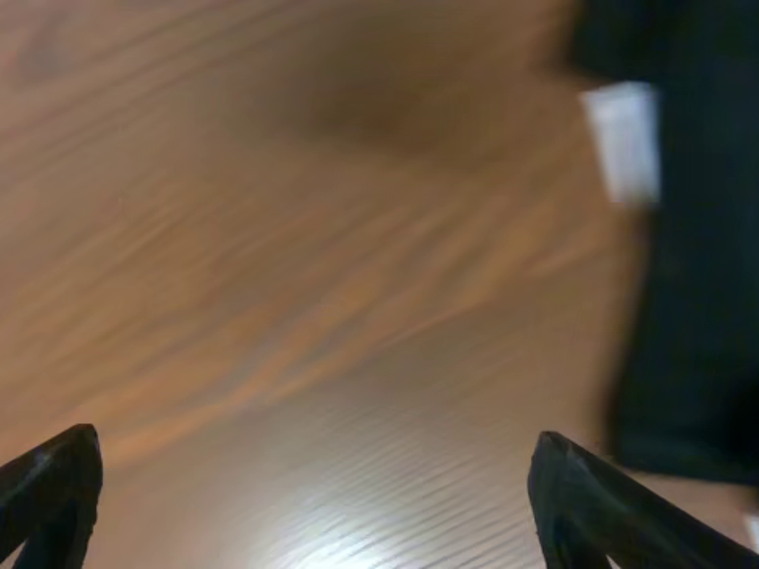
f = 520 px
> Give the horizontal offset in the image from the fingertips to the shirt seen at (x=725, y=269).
Right by 0.201 meters.
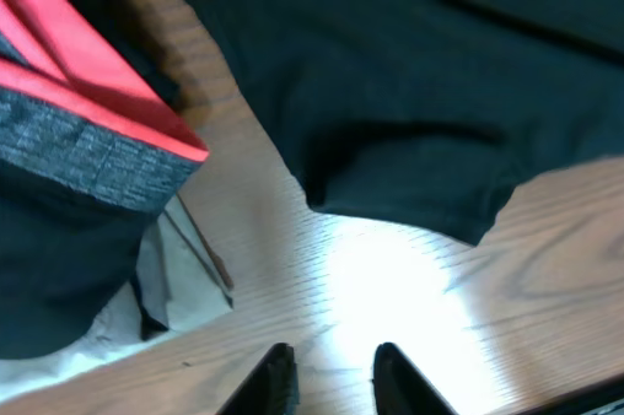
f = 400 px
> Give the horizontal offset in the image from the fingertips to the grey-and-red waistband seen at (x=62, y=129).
Left by 0.128 meters.
